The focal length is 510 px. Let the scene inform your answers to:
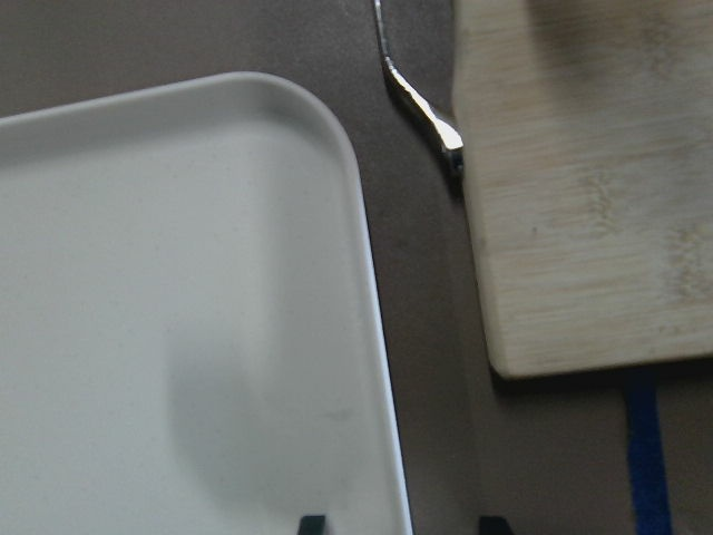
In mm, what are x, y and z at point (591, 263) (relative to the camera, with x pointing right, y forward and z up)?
(61, 134, 1)

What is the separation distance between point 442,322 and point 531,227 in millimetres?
38

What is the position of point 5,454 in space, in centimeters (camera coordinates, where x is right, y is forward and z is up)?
(-11.5, 16.7, -6.2)

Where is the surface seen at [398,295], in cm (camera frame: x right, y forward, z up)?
(1.2, 15.5, -0.9)

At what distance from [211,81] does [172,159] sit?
0.090ft

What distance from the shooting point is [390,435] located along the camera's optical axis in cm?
15.3

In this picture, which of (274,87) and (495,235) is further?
(274,87)

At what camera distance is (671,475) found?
0.478 feet

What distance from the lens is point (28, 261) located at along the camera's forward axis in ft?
0.551

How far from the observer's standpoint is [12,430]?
167 millimetres

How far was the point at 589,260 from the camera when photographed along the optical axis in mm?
134

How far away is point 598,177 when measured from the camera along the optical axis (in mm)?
135

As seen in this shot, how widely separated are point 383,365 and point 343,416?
0.065ft

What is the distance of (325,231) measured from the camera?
15.8cm

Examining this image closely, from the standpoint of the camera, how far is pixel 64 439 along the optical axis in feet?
0.542

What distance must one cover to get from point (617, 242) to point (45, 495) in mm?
189

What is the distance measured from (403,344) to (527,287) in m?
0.040

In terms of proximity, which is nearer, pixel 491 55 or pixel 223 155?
pixel 491 55

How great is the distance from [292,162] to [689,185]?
10.9 centimetres

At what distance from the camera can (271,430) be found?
0.158m

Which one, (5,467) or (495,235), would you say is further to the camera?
(5,467)
